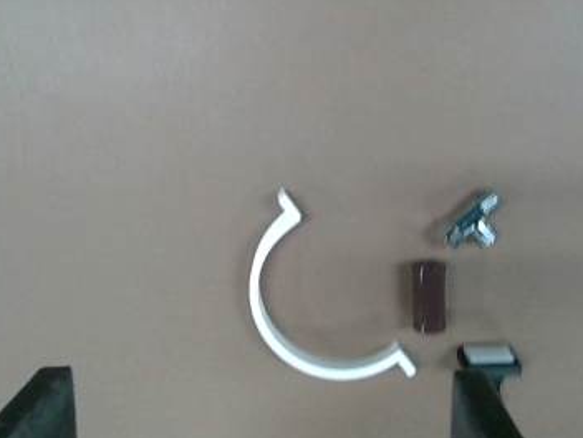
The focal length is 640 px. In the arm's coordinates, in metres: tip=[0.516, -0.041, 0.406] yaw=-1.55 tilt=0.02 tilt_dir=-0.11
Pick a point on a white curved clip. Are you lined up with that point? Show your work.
White curved clip: pixel (391, 355)
Where the gripper would land: (291, 203)
Error right in the picture ≈ 0.087 m
Error up in the picture ≈ -0.141 m
Picture right, in the arm's axes = (cos(yaw), sin(yaw)) = (cos(-1.55), sin(-1.55)) = (0.021, -1.000)
Picture up, in the arm's axes = (-sin(yaw), cos(yaw)) = (1.000, 0.021)
Move = error right * picture right + error up * picture up = 0.087 * (0.021, -1.000) + (-0.141) * (1.000, 0.021) = (-0.139, -0.090) m
Goal = tip + move = (0.516, -0.041) + (-0.139, -0.090) = (0.377, -0.131) m
Length of the move = sqrt((-0.139)^2 + (-0.090)^2) = 0.166 m
Lined up (within 0.02 m)? 0.166 >= 0.02, so no
